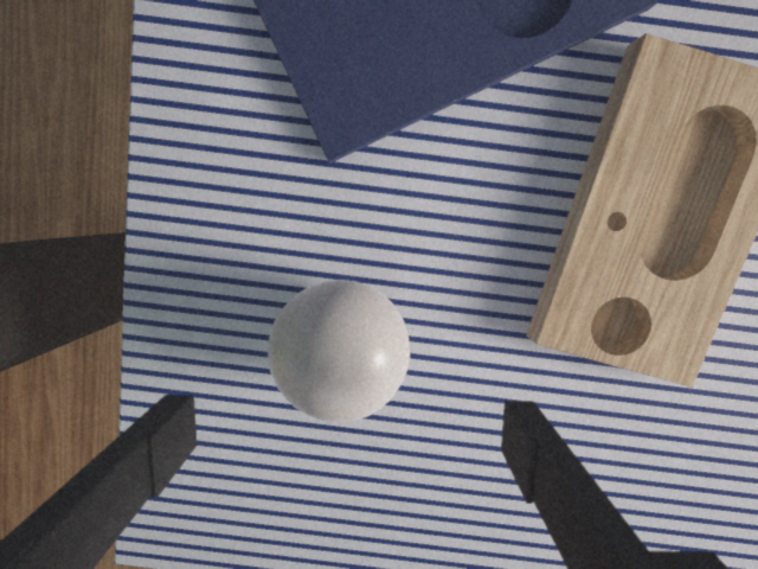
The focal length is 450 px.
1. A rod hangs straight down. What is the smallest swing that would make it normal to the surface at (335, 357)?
approx. 10°
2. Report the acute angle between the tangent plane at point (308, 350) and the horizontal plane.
approx. 23°
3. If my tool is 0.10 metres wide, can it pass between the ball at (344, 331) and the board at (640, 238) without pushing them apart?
no
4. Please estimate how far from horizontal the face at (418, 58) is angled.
approx. 0°
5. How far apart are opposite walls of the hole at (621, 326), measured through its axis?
approx. 0.03 metres
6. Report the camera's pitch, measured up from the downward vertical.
approx. 9°
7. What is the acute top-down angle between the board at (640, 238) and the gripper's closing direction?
approx. 75°
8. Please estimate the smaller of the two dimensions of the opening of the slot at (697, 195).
approx. 0.04 metres
